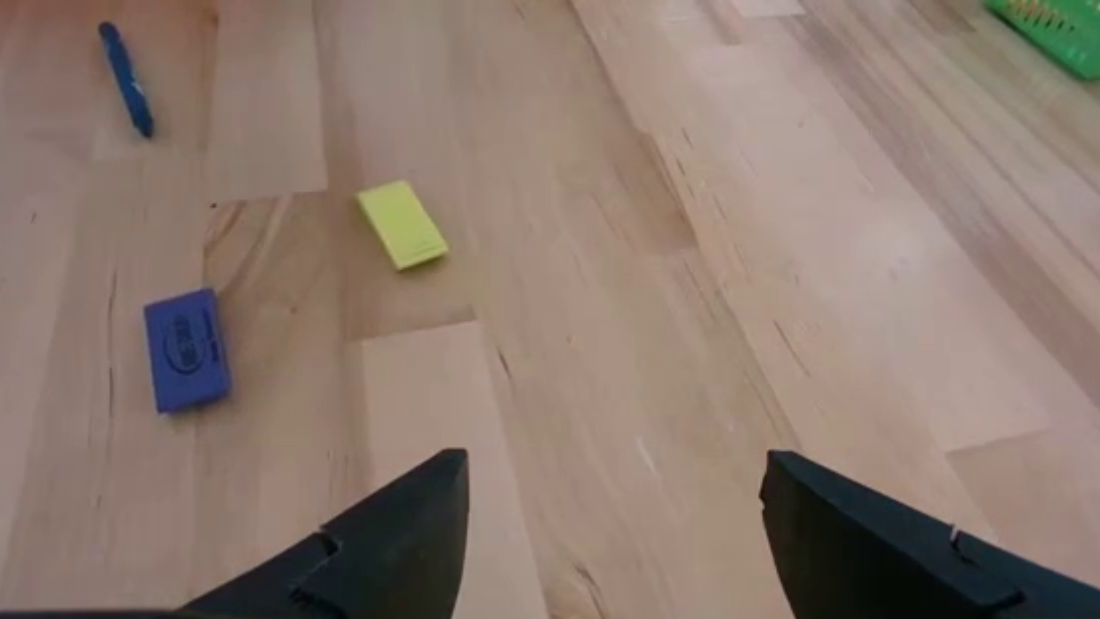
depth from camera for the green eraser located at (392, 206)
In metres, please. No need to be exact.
approximately 0.25m

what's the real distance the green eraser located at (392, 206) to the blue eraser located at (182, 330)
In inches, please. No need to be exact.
approximately 3in

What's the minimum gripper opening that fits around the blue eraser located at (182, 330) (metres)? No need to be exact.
approximately 0.02m

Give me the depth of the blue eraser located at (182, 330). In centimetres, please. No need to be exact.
approximately 21cm

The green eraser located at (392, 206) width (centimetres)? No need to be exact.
approximately 2cm

